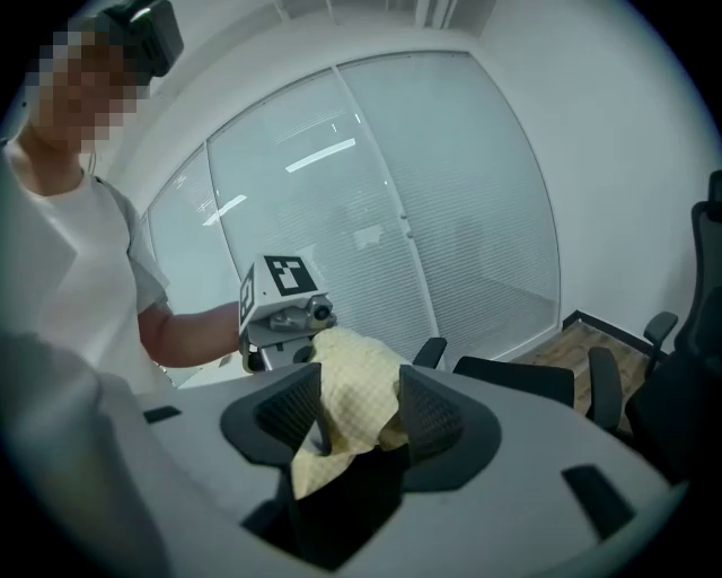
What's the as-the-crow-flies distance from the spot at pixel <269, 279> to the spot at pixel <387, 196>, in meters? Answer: My estimate is 0.88 m.
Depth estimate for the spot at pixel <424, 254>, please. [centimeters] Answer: It's about 90 cm away.
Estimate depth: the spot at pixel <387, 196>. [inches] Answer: About 33 in from the camera.
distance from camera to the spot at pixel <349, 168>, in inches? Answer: Depth: 33 in.
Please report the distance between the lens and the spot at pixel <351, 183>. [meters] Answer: About 0.85 m from the camera.
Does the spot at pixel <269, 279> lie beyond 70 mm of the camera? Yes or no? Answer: Yes.
